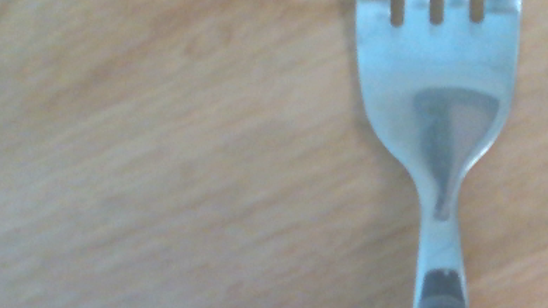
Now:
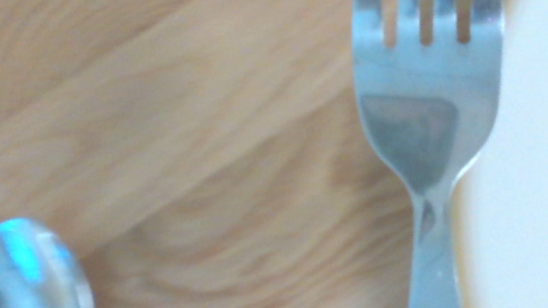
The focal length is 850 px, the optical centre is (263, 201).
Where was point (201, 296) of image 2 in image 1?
out of view
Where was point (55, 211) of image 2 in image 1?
out of view
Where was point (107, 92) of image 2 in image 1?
out of view
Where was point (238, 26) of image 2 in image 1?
out of view
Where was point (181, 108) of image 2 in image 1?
out of view
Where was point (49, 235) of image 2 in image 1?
out of view
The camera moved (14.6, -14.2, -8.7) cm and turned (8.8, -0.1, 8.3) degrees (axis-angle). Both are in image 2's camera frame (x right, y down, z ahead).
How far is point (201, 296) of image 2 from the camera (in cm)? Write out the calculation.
In image 1: out of view, so can't triangulate
Depth ~ 24.2 cm
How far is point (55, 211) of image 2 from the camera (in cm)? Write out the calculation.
In image 1: out of view, so can't triangulate
Depth ~ 25.3 cm
